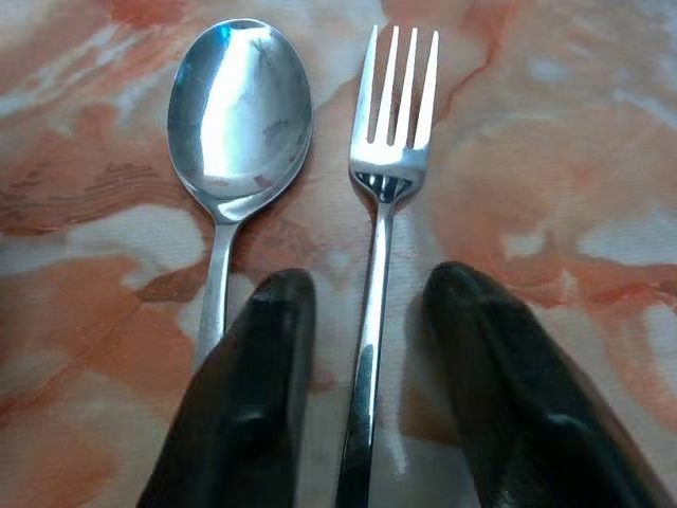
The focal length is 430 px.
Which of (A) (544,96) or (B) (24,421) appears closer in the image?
(B) (24,421)

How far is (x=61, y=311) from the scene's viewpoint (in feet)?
0.355

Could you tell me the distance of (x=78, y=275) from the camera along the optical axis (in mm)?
112

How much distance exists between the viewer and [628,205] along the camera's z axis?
0.128 m

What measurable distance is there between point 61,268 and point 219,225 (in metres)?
0.044

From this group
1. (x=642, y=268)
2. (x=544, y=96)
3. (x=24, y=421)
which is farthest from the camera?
(x=544, y=96)

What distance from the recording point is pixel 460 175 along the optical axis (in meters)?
0.129

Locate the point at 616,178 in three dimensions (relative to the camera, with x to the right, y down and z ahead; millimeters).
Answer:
(85, -24, 132)

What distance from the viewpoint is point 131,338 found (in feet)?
0.347

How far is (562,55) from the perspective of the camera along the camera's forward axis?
0.506 feet

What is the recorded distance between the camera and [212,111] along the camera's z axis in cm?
12.1

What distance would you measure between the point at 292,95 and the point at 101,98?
6.5 cm

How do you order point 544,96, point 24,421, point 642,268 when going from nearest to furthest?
1. point 24,421
2. point 642,268
3. point 544,96

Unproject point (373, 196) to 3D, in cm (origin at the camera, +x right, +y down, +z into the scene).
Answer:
(0.9, -1.6, 12.0)

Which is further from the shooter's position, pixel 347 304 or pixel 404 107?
pixel 404 107

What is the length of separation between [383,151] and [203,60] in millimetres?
60

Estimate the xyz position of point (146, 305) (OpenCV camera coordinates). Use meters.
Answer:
(-0.050, 0.013, 0.109)

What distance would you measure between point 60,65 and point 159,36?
0.034m

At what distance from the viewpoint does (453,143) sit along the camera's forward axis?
0.440ft

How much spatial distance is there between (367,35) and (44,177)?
115mm

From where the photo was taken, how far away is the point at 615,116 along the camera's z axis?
14.3 cm

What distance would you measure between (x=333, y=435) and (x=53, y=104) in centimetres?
13.4

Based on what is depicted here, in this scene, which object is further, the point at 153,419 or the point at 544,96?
the point at 544,96
